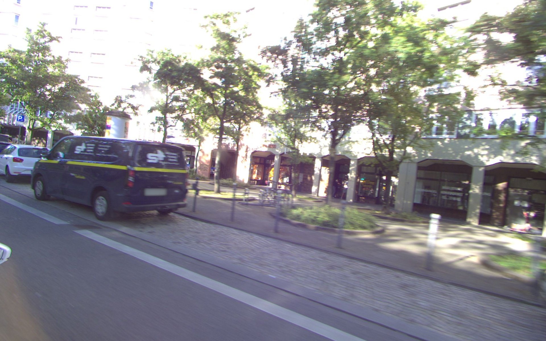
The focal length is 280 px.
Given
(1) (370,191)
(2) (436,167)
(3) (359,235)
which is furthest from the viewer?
(1) (370,191)

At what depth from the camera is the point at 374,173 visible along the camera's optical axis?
2592 cm

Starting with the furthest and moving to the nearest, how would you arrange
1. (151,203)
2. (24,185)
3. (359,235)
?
(24,185)
(359,235)
(151,203)

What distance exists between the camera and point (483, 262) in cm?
648

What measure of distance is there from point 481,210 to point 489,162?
3.84 m

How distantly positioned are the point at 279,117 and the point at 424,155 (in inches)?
461

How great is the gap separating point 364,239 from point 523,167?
47.7 ft

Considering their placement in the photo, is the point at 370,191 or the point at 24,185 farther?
the point at 370,191

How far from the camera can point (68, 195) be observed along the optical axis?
7.29 m

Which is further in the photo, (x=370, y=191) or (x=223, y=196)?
(x=370, y=191)

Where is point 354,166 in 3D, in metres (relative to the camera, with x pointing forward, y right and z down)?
(20.87, 6.00, -0.82)

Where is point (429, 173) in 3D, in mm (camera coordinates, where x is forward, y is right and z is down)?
(23604, 13035, -393)

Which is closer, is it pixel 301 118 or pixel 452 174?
pixel 301 118

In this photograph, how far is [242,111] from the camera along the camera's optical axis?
49.8ft

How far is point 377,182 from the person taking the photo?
25.8 metres

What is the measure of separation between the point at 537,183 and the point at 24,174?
29.3 meters

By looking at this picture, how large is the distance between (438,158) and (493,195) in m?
4.03

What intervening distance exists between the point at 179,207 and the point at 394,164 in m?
10.7

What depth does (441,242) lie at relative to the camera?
28.9 ft

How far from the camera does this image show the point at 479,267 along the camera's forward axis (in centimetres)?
622

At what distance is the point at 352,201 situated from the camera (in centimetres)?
2082

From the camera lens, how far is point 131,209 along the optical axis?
20.4 ft

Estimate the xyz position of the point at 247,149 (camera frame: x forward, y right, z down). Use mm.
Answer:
(28825, -2787, -2874)
